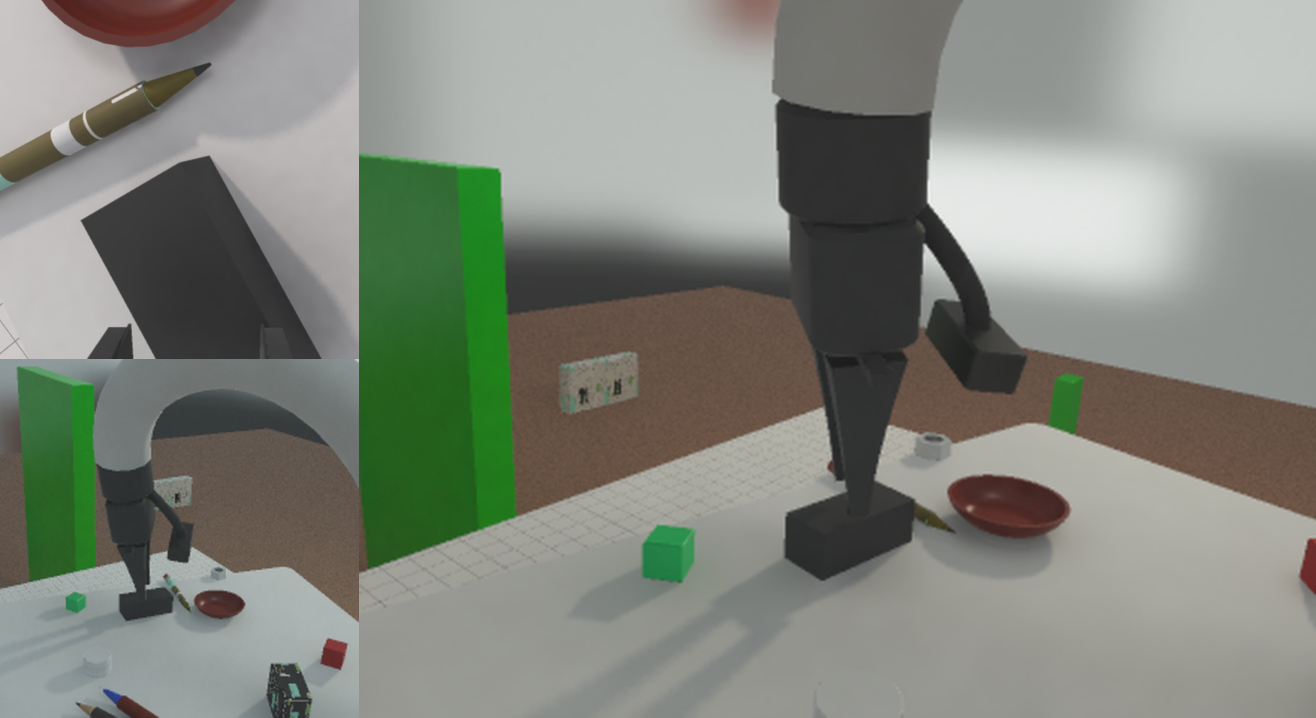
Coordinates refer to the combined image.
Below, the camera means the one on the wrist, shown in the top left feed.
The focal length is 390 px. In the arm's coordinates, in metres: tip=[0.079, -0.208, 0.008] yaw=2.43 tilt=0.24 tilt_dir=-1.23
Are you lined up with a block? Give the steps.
Block: at (193, 268)
Going straight down, the gripper lands at: (204, 329)
Offset right in the picture ~ -0.004 m
Offset up in the picture ~ 0.017 m
Picture right, in the arm's axes = (cos(yaw), sin(yaw)) = (cos(2.43), sin(2.43)) = (-0.757, 0.653)
Picture up, in the arm's axes = (-sin(yaw), cos(yaw)) = (-0.653, -0.757)
Move = offset right * picture right + offset up * picture up = -0.004 * (-0.757, 0.653) + 0.017 * (-0.653, -0.757) = (-0.008, -0.015) m
Goal = tip + move = (0.079, -0.208) + (-0.008, -0.015) = (0.071, -0.223) m
Distance to move = sqrt((-0.008)**2 + (-0.015)**2) = 0.017 m
Lined up (within 0.02 m)? 0.017 < 0.02, so yes
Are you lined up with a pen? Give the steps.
Pen: at (82, 130)
Going straight down, the gripper lands at: (204, 329)
Offset right in the picture ~ -0.046 m
Offset up in the picture ~ 0.052 m
Picture right, in the arm's axes = (cos(yaw), sin(yaw)) = (cos(2.43), sin(2.43)) = (-0.757, 0.653)
Picture up, in the arm's axes = (-sin(yaw), cos(yaw)) = (-0.653, -0.757)
Move = offset right * picture right + offset up * picture up = -0.046 * (-0.757, 0.653) + 0.052 * (-0.653, -0.757) = (0.001, -0.069) m
Goal = tip + move = (0.079, -0.208) + (0.001, -0.069) = (0.080, -0.277) m
Distance to move = sqrt(0.001**2 + (-0.069)**2) = 0.069 m
Lined up (within 0.02 m)? 0.069 >= 0.02, so no
